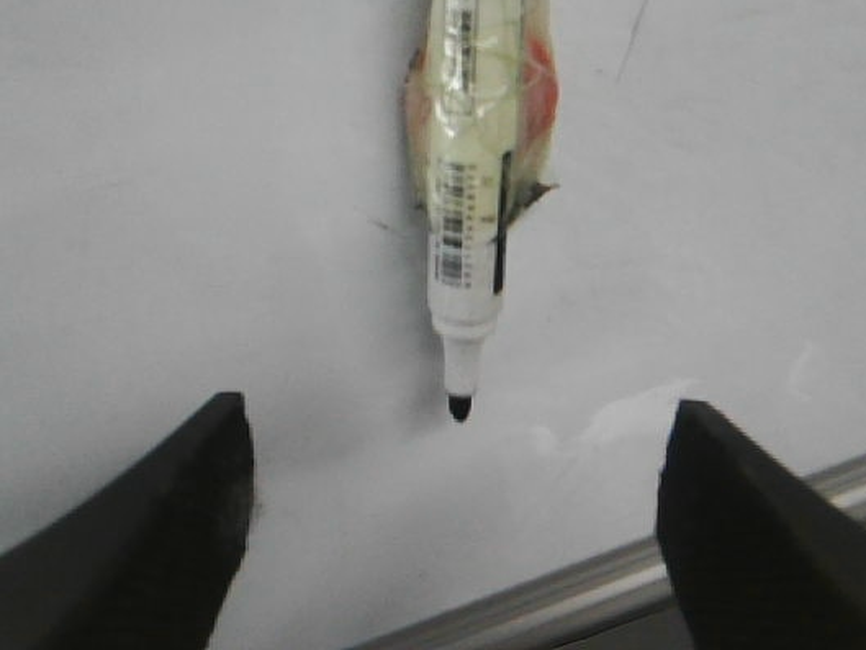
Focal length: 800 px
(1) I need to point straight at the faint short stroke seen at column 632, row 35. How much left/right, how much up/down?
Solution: 0.036 meters to the right, then 0.050 meters up
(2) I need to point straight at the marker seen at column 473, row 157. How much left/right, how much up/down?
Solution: 0.003 meters to the right, then 0.034 meters up
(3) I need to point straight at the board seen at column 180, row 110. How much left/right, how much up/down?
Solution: 0.050 meters to the left, then 0.039 meters up
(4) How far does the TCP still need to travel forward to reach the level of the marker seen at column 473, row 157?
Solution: 0.036 meters
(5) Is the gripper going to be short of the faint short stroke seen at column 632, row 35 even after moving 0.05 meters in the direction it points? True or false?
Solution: True
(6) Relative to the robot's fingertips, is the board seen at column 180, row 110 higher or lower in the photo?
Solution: Higher
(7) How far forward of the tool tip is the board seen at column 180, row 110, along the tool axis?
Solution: 0.051 meters
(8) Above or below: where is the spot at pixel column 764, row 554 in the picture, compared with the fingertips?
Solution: Below
